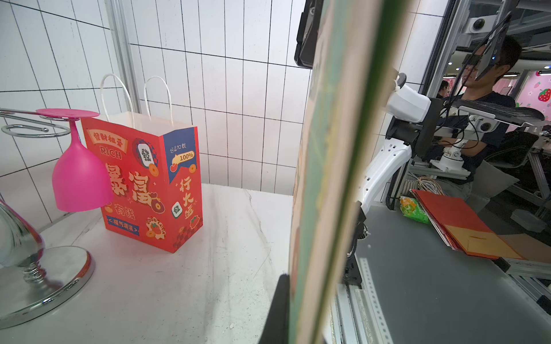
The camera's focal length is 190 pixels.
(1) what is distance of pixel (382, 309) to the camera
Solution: 400 mm
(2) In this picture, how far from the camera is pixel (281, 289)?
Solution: 84 mm
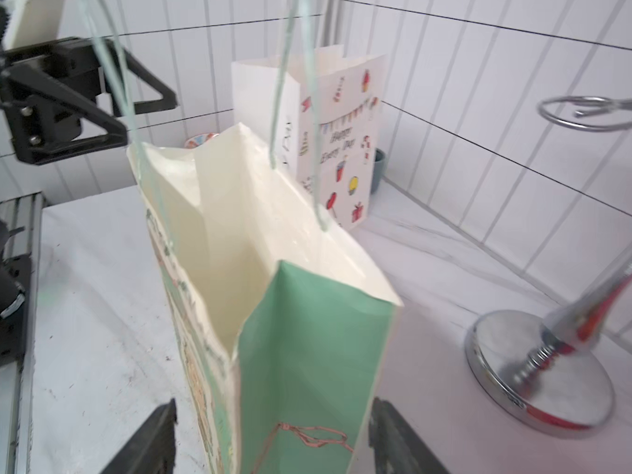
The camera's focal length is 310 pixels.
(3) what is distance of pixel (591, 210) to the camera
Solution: 487 mm
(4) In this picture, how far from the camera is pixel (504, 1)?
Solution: 502 mm
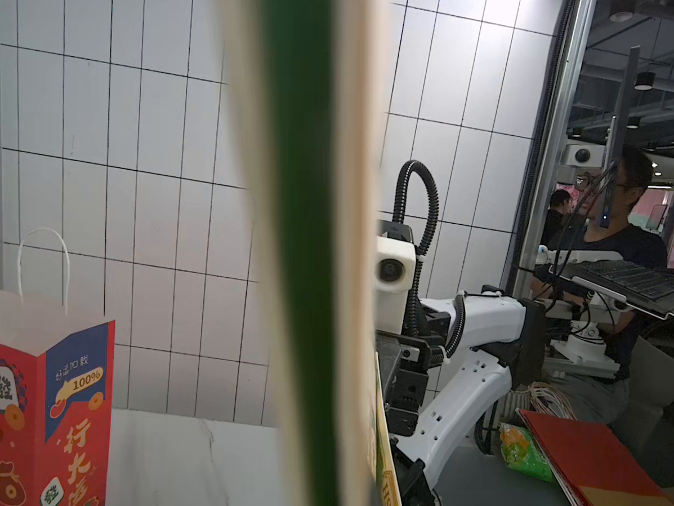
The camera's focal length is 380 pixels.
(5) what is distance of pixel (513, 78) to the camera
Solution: 681 mm
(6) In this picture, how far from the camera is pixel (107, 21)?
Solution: 638 mm
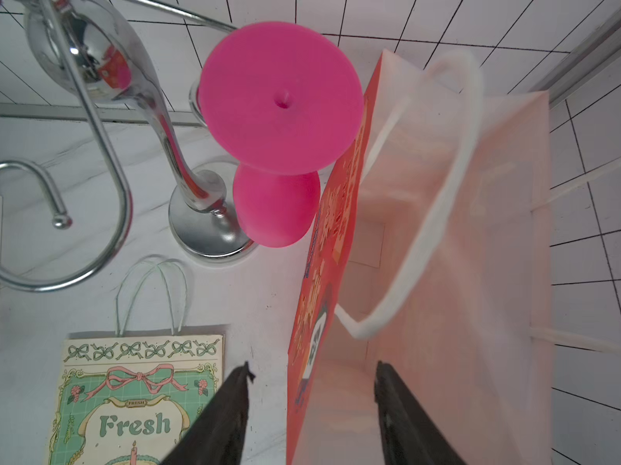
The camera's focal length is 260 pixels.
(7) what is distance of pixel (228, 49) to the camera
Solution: 124 mm
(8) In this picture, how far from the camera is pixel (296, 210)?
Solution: 215 mm
